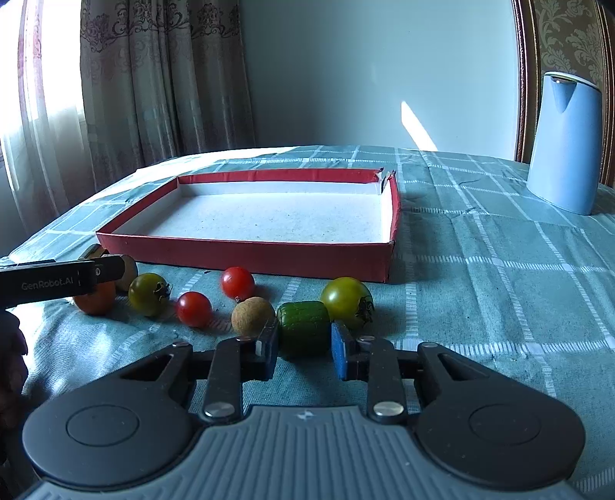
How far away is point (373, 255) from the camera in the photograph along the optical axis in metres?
0.204

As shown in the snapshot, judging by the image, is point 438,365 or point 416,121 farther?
point 416,121

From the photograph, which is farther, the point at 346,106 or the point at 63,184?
the point at 346,106

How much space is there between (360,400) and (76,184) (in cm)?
107.5

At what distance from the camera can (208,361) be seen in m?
0.086

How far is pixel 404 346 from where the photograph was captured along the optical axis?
160 millimetres

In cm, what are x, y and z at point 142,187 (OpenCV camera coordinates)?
(-34.0, -14.5, 52.5)

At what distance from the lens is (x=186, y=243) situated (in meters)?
0.233

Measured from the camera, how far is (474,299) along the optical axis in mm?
187

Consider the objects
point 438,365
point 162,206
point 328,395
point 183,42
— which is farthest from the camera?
point 183,42

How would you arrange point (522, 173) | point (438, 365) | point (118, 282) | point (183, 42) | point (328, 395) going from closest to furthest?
point (438, 365) → point (328, 395) → point (118, 282) → point (522, 173) → point (183, 42)

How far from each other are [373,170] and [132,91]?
965 mm

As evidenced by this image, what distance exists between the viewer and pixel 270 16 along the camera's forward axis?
3.283 ft

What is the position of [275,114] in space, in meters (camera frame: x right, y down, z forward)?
(-0.136, -0.683, 1.265)

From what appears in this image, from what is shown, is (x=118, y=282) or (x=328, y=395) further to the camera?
(x=118, y=282)

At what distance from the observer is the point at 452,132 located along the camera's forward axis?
91.2cm

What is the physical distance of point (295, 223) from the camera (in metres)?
0.314

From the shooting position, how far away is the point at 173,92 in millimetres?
936

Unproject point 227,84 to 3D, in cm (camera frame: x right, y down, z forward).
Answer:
(-36.4, -81.9, 116.3)

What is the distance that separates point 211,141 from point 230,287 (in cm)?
118.4

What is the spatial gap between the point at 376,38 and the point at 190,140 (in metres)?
0.866

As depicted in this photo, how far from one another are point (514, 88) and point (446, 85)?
268 millimetres

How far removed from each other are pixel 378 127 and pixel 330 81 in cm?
28.8
